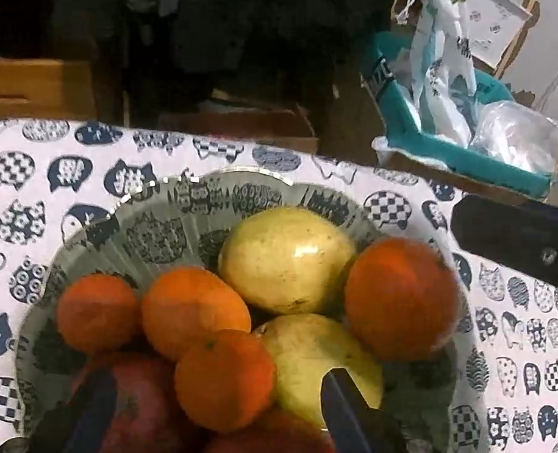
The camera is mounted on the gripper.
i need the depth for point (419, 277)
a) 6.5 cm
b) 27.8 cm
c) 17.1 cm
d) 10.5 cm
c) 17.1 cm
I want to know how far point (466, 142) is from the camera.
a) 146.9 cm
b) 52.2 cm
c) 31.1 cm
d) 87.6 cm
b) 52.2 cm
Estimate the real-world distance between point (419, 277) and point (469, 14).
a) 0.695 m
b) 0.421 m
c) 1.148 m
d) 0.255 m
a) 0.695 m
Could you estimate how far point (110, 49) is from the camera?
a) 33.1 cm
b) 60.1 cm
b) 60.1 cm
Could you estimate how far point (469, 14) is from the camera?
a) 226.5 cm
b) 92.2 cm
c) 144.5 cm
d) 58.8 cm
d) 58.8 cm
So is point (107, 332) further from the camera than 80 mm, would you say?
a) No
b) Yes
b) Yes
